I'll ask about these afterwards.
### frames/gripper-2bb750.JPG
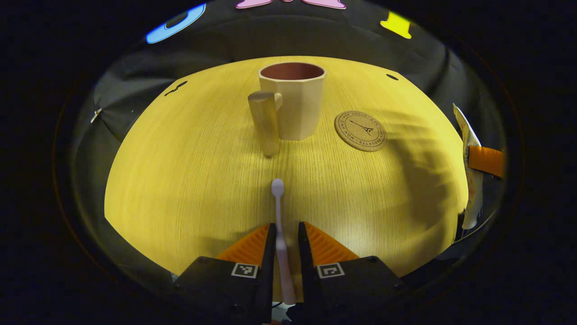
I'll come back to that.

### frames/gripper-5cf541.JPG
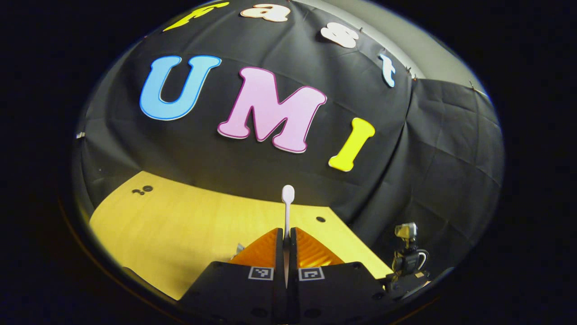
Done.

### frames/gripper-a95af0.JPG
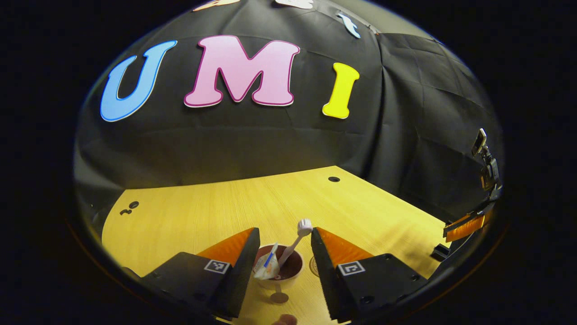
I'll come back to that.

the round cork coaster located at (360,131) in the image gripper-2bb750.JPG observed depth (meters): 0.20
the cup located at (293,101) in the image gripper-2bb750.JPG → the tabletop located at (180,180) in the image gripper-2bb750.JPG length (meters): 0.20
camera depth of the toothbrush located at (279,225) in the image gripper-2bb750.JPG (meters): 0.14
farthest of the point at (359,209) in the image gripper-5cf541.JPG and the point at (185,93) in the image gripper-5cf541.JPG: point at (359,209) in the image gripper-5cf541.JPG
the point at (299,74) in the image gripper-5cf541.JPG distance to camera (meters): 0.45
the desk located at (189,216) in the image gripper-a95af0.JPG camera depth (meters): 0.31
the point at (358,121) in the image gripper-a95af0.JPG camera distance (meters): 0.63
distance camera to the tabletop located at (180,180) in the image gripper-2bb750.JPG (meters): 0.18
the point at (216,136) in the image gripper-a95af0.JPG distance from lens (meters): 0.42
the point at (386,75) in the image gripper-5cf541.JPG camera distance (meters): 0.51
